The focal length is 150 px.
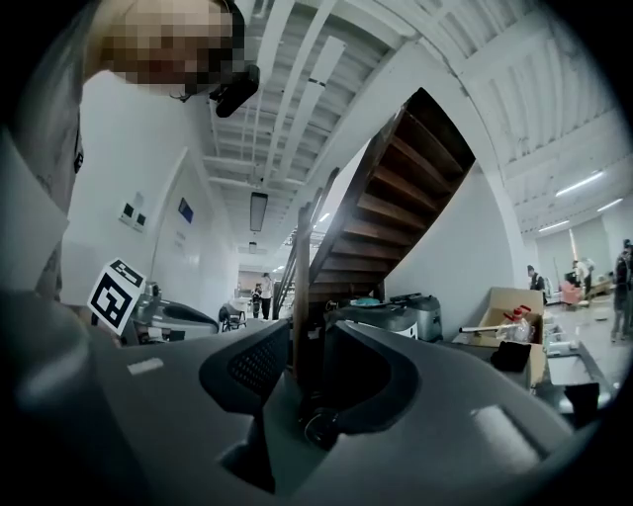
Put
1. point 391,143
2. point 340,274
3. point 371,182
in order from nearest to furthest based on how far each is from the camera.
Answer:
point 391,143 < point 371,182 < point 340,274

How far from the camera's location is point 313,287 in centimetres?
206.6

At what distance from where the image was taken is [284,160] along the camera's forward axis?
4.022ft

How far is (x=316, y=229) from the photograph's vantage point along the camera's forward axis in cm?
196.4

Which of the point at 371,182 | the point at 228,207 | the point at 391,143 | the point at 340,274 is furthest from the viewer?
the point at 228,207

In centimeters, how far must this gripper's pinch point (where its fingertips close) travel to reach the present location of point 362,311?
102.9

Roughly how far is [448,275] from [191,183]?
2.75m

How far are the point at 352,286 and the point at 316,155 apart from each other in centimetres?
168.5

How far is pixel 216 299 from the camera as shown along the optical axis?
2290mm

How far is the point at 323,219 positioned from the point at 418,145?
1.26 m

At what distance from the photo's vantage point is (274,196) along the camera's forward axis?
219.8 cm

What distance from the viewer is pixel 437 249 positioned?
1517 millimetres

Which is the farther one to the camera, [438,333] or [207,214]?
[207,214]

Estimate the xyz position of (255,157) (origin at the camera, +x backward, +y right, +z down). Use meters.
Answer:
(-1.418, -0.637, -0.998)

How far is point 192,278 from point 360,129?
2.03m

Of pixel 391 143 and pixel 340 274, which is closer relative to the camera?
pixel 391 143

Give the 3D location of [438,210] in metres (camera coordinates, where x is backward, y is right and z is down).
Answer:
(-1.466, 1.496, -0.473)

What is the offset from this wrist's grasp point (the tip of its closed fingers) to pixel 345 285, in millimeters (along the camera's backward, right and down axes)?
(-2143, 492, 503)

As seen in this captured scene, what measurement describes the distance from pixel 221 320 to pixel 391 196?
3533 mm

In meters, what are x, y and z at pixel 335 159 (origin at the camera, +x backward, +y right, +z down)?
(-1.237, 0.196, -0.819)

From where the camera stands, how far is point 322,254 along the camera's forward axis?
5.289 feet

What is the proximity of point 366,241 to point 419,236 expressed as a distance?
758mm

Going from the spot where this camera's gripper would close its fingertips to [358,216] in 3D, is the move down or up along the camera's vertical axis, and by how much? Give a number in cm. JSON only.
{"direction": "up", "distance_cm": 37.1}

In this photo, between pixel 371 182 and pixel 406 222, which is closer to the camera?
pixel 371 182

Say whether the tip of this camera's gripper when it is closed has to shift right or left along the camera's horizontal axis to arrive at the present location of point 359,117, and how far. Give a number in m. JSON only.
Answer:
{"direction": "right", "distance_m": 0.323}

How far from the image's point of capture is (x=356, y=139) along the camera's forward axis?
101.5cm

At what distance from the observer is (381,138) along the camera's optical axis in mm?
890
